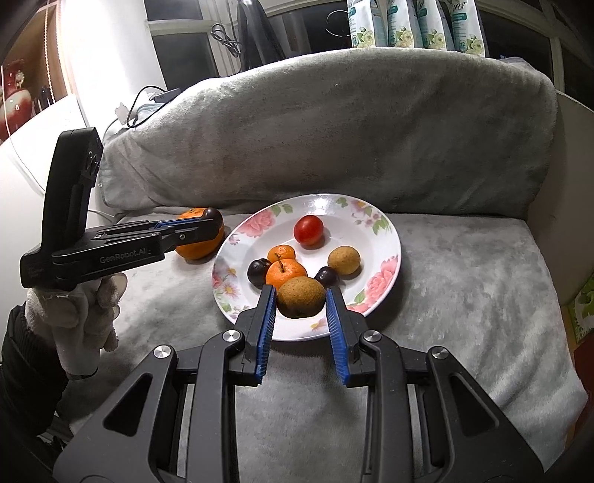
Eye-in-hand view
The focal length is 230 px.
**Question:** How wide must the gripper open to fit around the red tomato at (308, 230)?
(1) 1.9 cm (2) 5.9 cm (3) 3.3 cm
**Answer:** (3)

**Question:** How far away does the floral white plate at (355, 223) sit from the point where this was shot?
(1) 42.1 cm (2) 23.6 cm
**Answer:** (2)

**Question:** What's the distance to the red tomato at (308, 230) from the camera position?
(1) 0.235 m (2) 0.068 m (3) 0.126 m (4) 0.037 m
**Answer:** (1)

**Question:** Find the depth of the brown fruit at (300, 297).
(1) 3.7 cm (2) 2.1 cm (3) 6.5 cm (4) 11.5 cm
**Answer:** (4)

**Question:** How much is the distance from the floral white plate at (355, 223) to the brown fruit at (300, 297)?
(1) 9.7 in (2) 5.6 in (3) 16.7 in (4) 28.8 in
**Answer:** (2)

